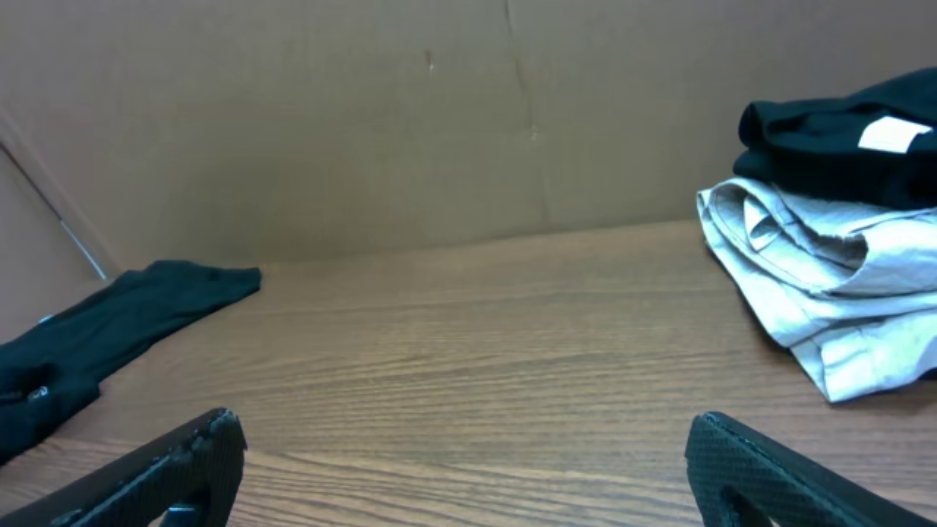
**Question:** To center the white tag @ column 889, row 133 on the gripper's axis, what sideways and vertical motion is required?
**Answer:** 267 millimetres right; 21 millimetres up

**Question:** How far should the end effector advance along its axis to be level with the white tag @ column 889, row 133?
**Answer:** 234 millimetres

